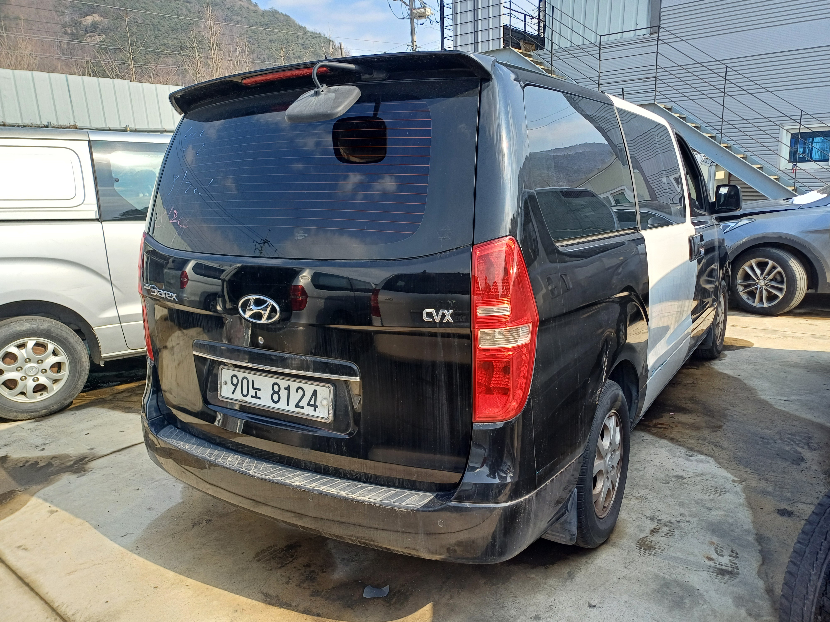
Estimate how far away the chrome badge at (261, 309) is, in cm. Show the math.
Endpoints: (238, 309), (279, 309)
True size ≈ 13.9 cm
Apparent size = 279 - 238 = 41 px
Focal length ≈ 600 px
Depth = focal length * true size / apparent size = 600 * 13.9 / 41 = 203.4 cm
